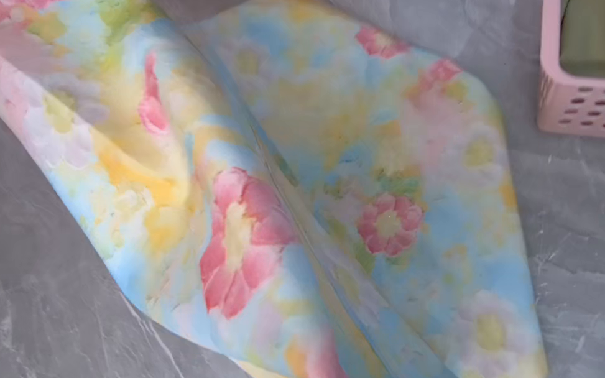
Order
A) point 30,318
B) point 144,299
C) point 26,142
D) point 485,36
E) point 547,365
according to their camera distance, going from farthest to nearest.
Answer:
point 30,318 → point 485,36 → point 547,365 → point 26,142 → point 144,299

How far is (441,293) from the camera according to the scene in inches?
11.19

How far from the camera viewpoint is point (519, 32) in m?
0.35

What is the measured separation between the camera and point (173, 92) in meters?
0.19

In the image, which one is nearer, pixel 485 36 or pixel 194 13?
pixel 485 36

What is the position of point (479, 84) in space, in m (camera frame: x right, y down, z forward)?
(0.145, -0.080, 0.327)

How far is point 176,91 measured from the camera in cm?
18.9

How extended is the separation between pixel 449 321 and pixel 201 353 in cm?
19.4

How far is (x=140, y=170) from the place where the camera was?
198mm

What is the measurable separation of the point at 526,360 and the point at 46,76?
0.31 meters

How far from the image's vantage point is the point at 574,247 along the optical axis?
287 millimetres

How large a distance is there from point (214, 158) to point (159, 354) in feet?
0.80

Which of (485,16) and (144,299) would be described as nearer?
(144,299)

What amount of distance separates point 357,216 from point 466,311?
0.325 ft

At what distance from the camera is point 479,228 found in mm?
291

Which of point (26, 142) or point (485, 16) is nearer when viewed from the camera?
point (26, 142)

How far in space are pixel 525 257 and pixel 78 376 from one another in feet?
1.20

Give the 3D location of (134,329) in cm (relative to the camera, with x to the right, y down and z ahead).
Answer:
(-13.7, 10.9, 36.8)

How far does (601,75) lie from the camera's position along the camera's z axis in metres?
0.29

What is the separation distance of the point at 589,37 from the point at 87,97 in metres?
0.34

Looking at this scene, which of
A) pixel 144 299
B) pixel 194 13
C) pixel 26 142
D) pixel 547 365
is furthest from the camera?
pixel 194 13

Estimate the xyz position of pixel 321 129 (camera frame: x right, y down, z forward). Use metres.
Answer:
(0.017, -0.047, 0.352)

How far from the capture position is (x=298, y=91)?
0.37m
